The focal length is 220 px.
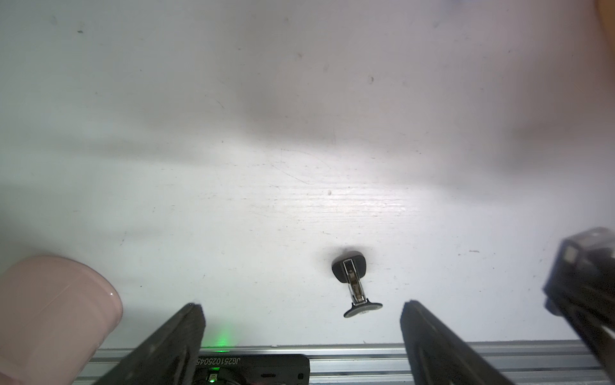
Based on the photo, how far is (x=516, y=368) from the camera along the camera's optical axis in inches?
10.60

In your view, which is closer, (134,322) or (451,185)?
(451,185)

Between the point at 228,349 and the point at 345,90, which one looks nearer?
the point at 345,90

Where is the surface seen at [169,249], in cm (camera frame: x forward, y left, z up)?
(17.5, 11.0, -4.4)

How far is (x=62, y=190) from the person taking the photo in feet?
0.50

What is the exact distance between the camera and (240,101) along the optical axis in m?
0.14

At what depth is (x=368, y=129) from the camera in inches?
5.81

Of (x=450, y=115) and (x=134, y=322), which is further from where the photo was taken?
(x=134, y=322)

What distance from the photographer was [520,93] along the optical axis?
14.4cm

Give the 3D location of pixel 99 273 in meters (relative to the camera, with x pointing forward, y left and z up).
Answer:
(0.180, 0.172, -0.065)

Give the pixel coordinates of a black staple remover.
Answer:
(352, 283)

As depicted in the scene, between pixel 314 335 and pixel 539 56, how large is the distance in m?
0.28

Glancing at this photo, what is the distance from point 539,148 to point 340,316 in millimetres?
210

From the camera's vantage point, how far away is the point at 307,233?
0.18m

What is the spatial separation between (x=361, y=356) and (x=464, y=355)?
0.22m

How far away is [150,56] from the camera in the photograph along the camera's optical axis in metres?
0.13

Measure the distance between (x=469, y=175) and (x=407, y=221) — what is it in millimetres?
55

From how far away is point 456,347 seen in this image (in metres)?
0.07
